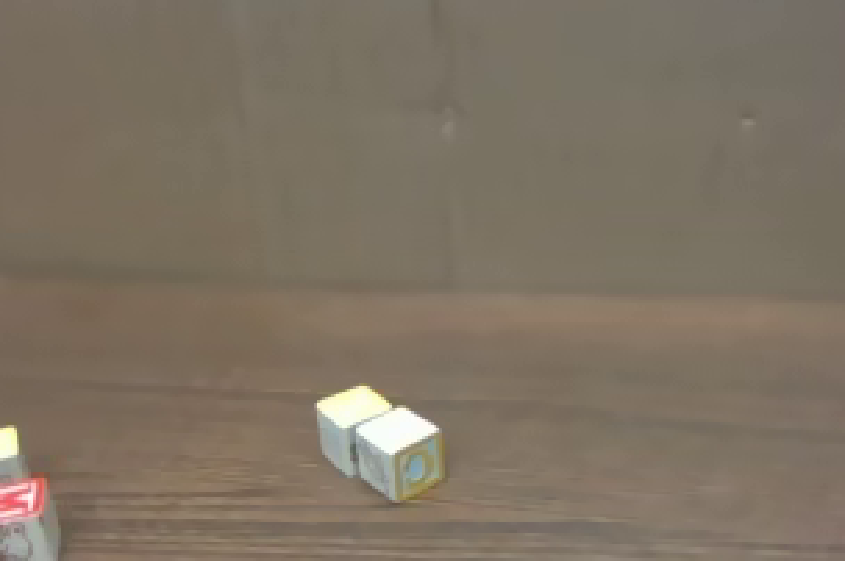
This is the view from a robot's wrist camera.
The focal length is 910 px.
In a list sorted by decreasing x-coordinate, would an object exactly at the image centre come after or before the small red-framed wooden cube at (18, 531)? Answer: Before.
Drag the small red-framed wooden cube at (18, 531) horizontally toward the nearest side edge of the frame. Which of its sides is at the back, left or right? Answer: Right.
